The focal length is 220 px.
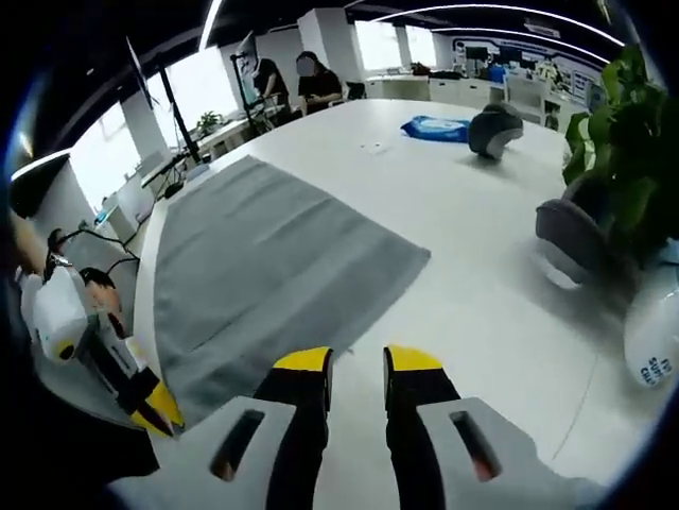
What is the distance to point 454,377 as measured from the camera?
0.437 feet

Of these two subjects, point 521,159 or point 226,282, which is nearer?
point 226,282

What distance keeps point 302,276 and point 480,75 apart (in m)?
3.692

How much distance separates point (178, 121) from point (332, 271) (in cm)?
117.5

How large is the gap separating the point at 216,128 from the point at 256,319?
347.1cm

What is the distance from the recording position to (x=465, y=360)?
0.140 m

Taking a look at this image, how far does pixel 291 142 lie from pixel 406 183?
480 millimetres

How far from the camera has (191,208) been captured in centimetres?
47.3

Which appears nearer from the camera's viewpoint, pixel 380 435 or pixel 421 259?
pixel 380 435

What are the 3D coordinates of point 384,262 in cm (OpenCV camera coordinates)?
(3.3, 1.6, 22.6)

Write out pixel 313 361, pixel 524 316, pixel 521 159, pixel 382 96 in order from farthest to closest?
1. pixel 382 96
2. pixel 521 159
3. pixel 524 316
4. pixel 313 361

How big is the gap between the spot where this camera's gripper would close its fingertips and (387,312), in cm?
6.2

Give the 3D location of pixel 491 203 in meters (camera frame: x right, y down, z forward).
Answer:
(0.190, -0.060, 0.259)

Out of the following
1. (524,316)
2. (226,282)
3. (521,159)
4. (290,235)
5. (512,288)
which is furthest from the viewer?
(521,159)

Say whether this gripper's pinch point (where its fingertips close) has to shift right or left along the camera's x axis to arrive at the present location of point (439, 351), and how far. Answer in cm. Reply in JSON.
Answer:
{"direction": "right", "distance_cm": 5.7}

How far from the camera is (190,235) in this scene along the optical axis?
1.205 feet

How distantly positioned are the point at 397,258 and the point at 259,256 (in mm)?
171

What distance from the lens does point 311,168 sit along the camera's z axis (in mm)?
442

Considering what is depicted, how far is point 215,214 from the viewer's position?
40.0 centimetres

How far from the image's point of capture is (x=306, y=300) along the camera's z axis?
0.213 metres

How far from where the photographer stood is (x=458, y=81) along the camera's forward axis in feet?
5.887

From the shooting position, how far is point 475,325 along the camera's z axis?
0.157 metres

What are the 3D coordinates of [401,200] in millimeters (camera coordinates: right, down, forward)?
(68, -64, 298)

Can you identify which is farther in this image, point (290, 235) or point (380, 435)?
point (290, 235)

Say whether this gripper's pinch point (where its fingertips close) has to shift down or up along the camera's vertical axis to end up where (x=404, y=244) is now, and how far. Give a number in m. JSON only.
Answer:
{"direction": "up", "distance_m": 0.058}

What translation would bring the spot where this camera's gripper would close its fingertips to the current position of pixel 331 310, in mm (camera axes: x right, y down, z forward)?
(-30, 2, 71)

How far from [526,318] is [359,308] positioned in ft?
0.508
